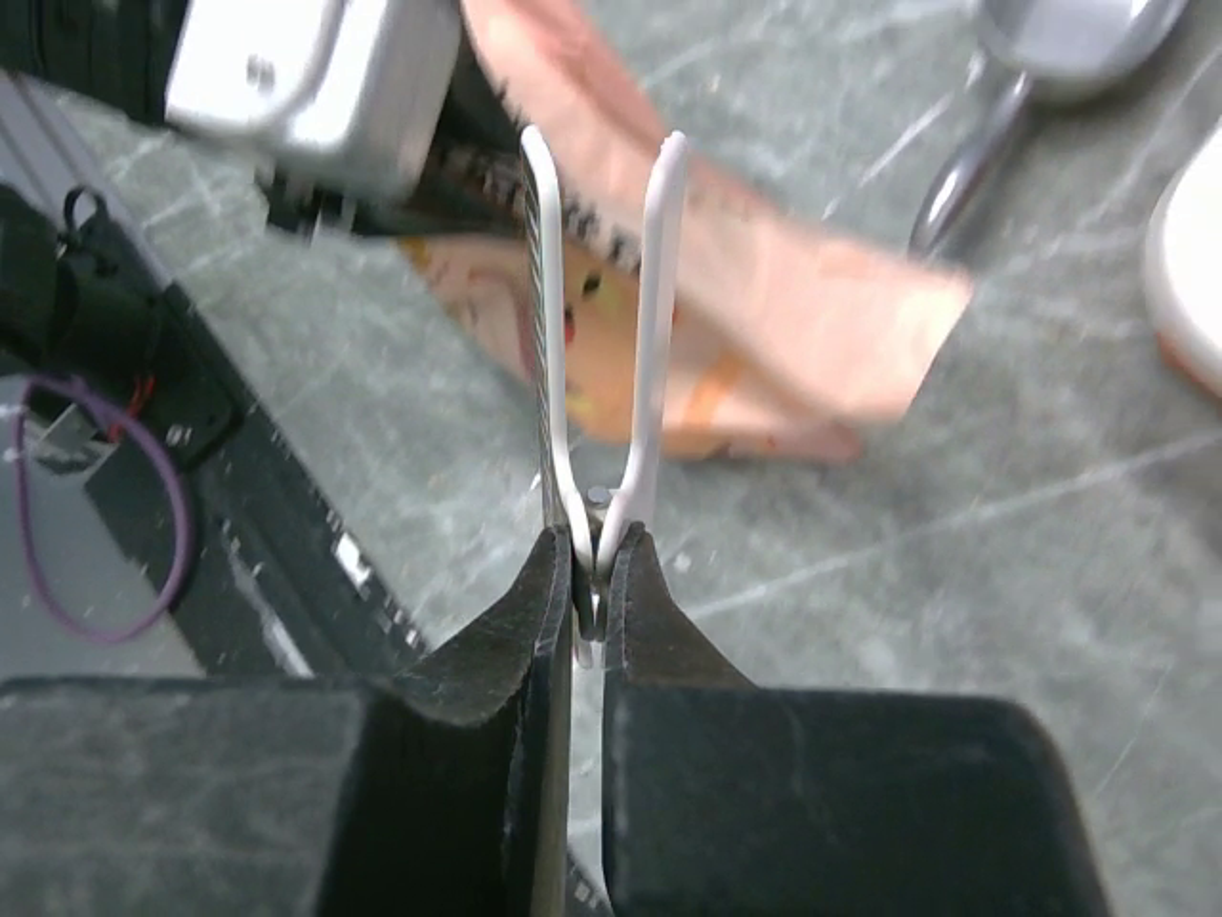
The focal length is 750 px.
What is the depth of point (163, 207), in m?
0.51
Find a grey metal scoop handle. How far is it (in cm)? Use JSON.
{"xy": [982, 151], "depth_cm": 32.9}
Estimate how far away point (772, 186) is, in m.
0.40
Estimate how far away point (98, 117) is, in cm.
53.6
